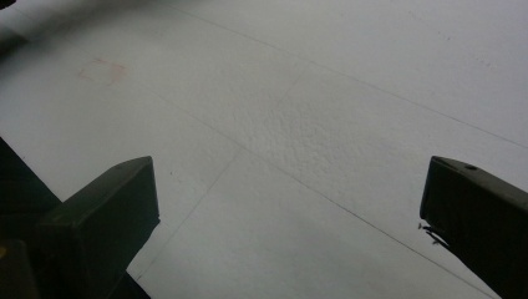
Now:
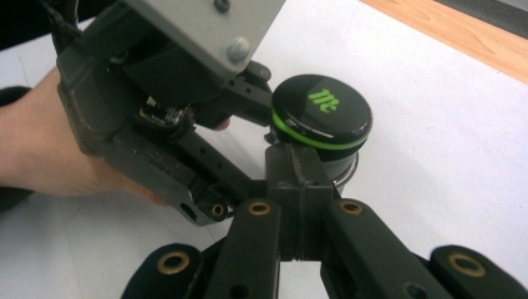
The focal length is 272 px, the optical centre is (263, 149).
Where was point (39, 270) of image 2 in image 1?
[58, 57]
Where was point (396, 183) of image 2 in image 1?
out of view
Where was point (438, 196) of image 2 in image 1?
out of view
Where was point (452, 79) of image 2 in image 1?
out of view
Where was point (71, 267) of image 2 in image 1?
[79, 48]
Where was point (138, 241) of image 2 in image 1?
[118, 24]
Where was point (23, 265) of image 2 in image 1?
[45, 60]
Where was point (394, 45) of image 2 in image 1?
out of view
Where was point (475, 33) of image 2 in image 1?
out of view
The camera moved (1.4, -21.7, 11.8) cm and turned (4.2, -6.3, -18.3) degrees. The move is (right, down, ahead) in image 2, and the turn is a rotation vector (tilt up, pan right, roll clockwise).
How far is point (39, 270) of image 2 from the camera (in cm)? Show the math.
In image 1: (58, 57)
Lens distortion: small
Corrected for the turn = (58, 57) rotated by (-4.2, 6.3, 18.3) degrees = (137, 34)
Shift in y = 34 - 270 = -236 px
Pixels from centre = 34 - 149 = -115 px
Depth = (focal length * move down - pixels from centre * move ahead) / shift = (272 * (-21.7) - (-115) * 11.8) / (-236) = (-5902.4 - (-1357)) / (-236) = -4545.4 / (-236) = 19.3 cm
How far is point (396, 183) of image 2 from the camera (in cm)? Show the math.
In image 1: out of view, so can't triangulate
Depth by eye ~ 20.2 cm
